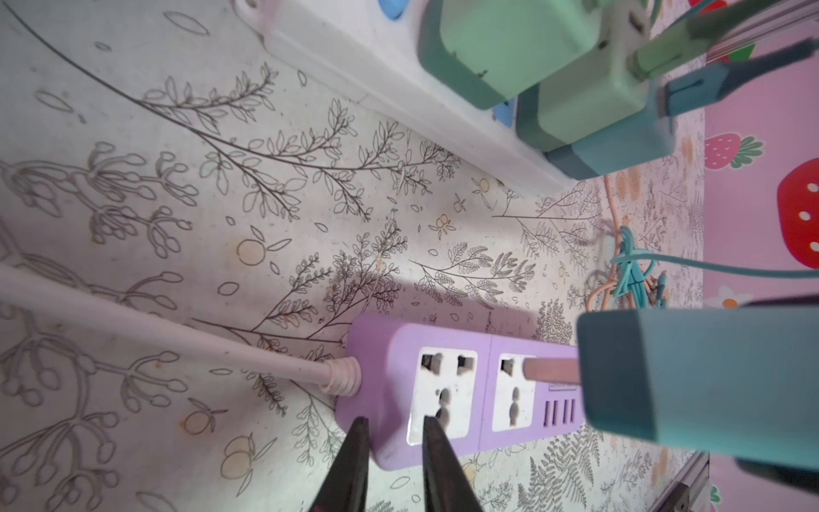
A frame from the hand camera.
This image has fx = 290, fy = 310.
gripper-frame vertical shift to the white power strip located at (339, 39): up by 10.7 cm
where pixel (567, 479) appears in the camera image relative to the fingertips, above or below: below
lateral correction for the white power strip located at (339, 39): left
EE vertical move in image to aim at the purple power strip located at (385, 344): up
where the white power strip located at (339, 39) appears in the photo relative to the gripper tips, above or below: above
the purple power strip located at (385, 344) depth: 9.7 cm
